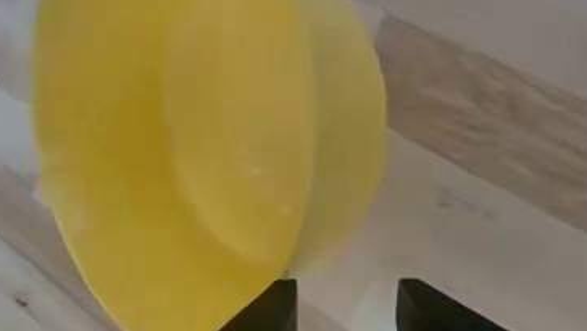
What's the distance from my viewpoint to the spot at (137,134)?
17.2 cm
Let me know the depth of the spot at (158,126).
17.6 cm
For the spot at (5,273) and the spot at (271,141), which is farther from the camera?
the spot at (5,273)
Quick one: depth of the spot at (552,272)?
20.2 cm
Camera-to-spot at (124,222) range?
16.4 cm
